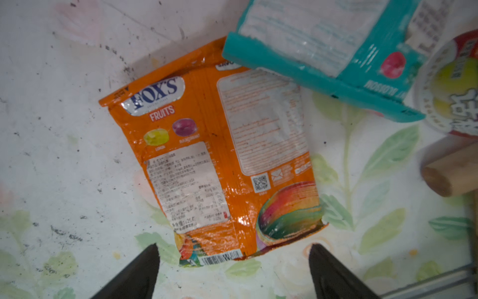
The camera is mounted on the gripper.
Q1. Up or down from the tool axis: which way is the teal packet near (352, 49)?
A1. Go up.

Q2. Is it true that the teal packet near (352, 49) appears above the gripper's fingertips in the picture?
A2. Yes.

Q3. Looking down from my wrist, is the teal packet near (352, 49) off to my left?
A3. no

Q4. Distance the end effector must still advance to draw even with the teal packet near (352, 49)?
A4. 3.5 cm from the fingertips.

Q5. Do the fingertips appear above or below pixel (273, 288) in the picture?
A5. In the picture, the fingertips are above pixel (273, 288).

